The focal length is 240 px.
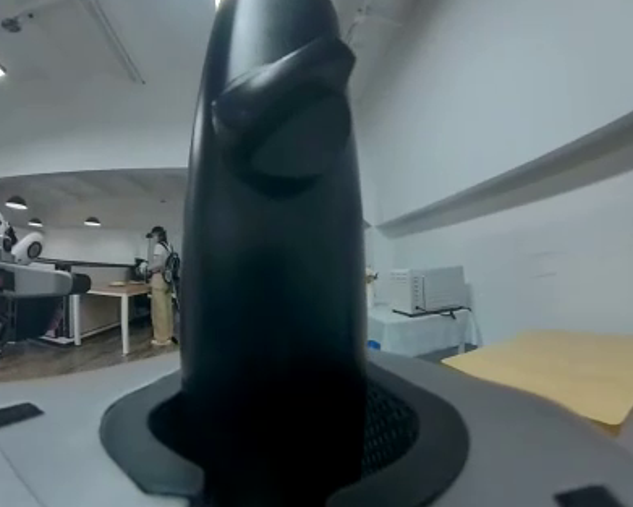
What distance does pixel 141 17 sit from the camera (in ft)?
4.489

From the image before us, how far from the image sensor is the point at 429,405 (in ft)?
0.237

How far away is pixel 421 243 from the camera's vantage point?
216.4 cm

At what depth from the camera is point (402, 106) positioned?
2.014 meters

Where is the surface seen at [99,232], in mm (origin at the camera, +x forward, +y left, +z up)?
(4156, 4733, 338)

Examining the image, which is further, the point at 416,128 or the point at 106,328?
the point at 106,328

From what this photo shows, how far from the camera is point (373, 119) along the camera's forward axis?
2.565 meters

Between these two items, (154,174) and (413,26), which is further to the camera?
(154,174)

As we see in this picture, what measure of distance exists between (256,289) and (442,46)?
2203 mm

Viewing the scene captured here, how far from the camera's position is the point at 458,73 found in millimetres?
1301

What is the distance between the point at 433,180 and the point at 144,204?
575.6 cm

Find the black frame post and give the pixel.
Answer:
(276, 216)

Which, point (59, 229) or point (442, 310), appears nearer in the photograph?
point (442, 310)

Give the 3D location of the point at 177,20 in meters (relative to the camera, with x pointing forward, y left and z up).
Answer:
(1.534, 1.334, 2.298)

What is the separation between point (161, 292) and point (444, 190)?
10.708 feet

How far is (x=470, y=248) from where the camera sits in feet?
5.293

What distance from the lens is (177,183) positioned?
4.736 meters

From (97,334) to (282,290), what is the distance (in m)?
4.116
